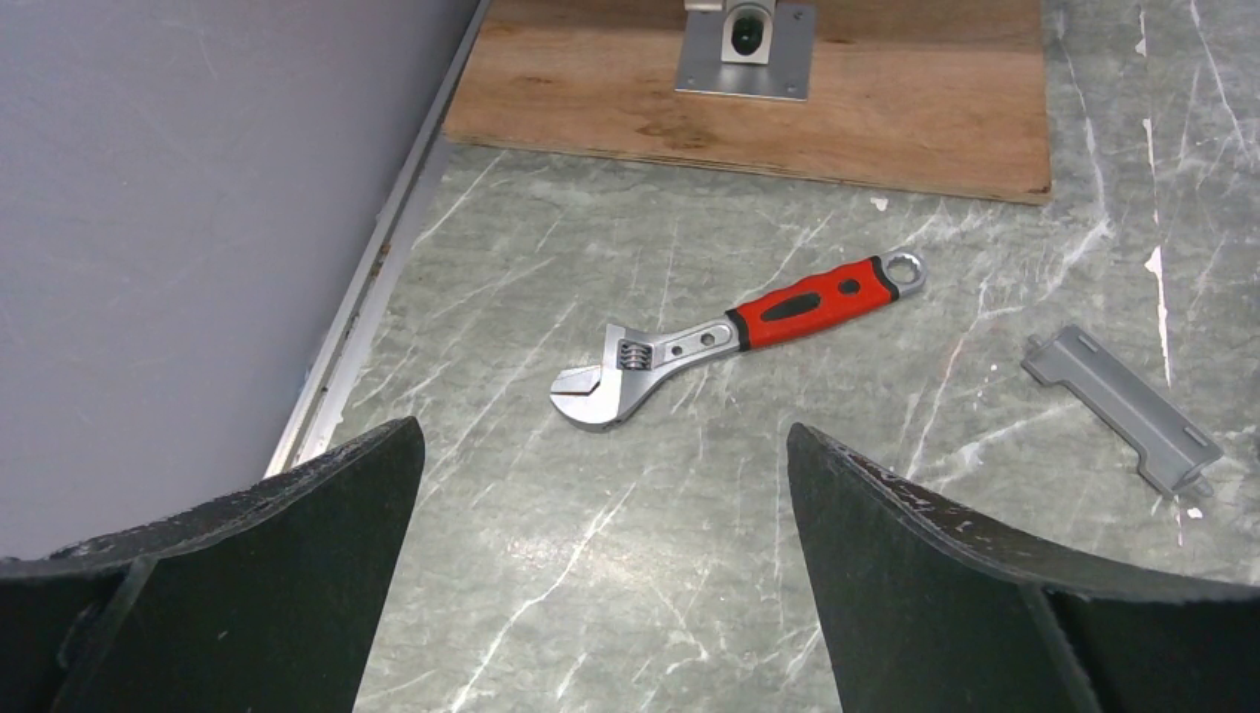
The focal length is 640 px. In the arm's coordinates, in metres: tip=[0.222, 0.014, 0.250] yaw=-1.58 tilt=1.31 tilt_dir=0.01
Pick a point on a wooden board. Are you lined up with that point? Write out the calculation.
Wooden board: at (920, 118)
Where the gripper would land, going straight down: (639, 564)
Error right in the picture ≈ 0.204 m
Error up in the picture ≈ 0.308 m
Picture right, in the arm's axes = (cos(yaw), sin(yaw)) = (cos(-1.58), sin(-1.58)) = (-0.009, -1.000)
Picture up, in the arm's axes = (-sin(yaw), cos(yaw)) = (1.000, -0.009)
Move = error right × picture right + error up × picture up = 0.204 × (-0.009, -1.000) + 0.308 × (1.000, -0.009) = (0.306, -0.207) m
Target = tip + move = (0.222, 0.014) + (0.306, -0.207) = (0.528, -0.193) m
Length of the move = √(0.306² + (-0.207)²) = 0.369 m
Lined up (within 0.02 m)? 0.369 ≥ 0.02, so no
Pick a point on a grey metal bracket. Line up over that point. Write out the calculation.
Grey metal bracket: at (776, 80)
Where the gripper would land, going straight down: (639, 564)
Error right in the picture ≈ 0.103 m
Error up in the picture ≈ 0.347 m
Picture right, in the arm's axes = (cos(yaw), sin(yaw)) = (cos(-1.58), sin(-1.58)) = (-0.009, -1.000)
Picture up, in the arm's axes = (-sin(yaw), cos(yaw)) = (1.000, -0.009)
Move = error right × picture right + error up × picture up = 0.103 × (-0.009, -1.000) + 0.347 × (1.000, -0.009) = (0.346, -0.106) m
Target = tip + move = (0.222, 0.014) + (0.346, -0.106) = (0.568, -0.092) m
Length of the move = √(0.346² + (-0.106)²) = 0.362 m
Lined up before moving (within 0.02 m)? 0.362 ≥ 0.02, so no
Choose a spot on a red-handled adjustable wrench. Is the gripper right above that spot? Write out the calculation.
Red-handled adjustable wrench: at (601, 392)
Where the gripper would land, going straight down: (639, 564)
Error right in the picture ≈ -0.023 m
Error up in the picture ≈ 0.101 m
Picture right, in the arm's axes = (cos(yaw), sin(yaw)) = (cos(-1.58), sin(-1.58)) = (-0.009, -1.000)
Picture up, in the arm's axes = (-sin(yaw), cos(yaw)) = (1.000, -0.009)
Move = error right × picture right + error up × picture up = -0.023 × (-0.009, -1.000) + 0.101 × (1.000, -0.009) = (0.101, 0.022) m
Target = tip + move = (0.222, 0.014) + (0.101, 0.022) = (0.323, 0.036) m
Length of the move = √(0.101² + 0.022²) = 0.103 m
Lined up (within 0.02 m)? 0.103 ≥ 0.02, so no
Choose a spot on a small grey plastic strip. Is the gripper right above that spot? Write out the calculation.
Small grey plastic strip: at (1069, 360)
Where the gripper would land, going straight down: (639, 564)
Error right in the picture ≈ 0.264 m
Error up in the picture ≈ 0.118 m
Picture right, in the arm's axes = (cos(yaw), sin(yaw)) = (cos(-1.58), sin(-1.58)) = (-0.009, -1.000)
Picture up, in the arm's axes = (-sin(yaw), cos(yaw)) = (1.000, -0.009)
Move = error right × picture right + error up × picture up = 0.264 × (-0.009, -1.000) + 0.118 × (1.000, -0.009) = (0.116, -0.265) m
Target = tip + move = (0.222, 0.014) + (0.116, -0.265) = (0.338, -0.251) m
Length of the move = √(0.116² + (-0.265)²) = 0.289 m
Lined up (within 0.02 m)? 0.289 ≥ 0.02, so no
